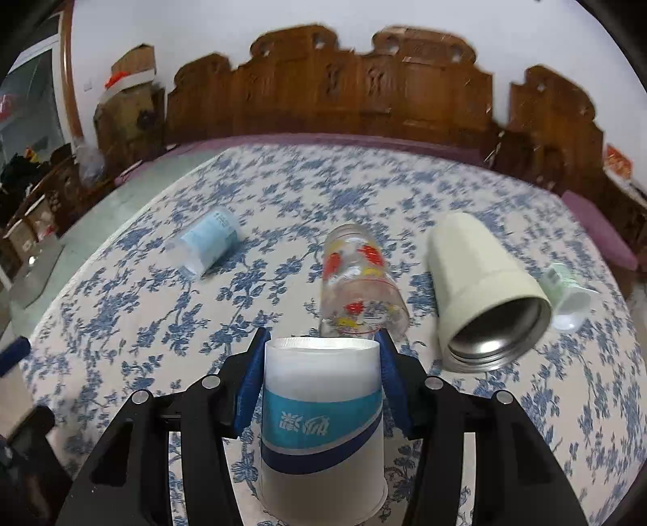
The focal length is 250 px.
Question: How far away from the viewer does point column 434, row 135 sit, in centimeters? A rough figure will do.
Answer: 97 centimeters or so.

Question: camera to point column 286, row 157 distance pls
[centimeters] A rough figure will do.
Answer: The depth is 54 centimeters.

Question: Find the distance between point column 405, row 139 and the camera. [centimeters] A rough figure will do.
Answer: 103 centimeters or so.

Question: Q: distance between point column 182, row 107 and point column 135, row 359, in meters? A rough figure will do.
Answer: Around 1.87 meters.

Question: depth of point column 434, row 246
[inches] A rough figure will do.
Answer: 8 inches.

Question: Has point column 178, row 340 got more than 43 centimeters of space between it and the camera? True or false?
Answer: false

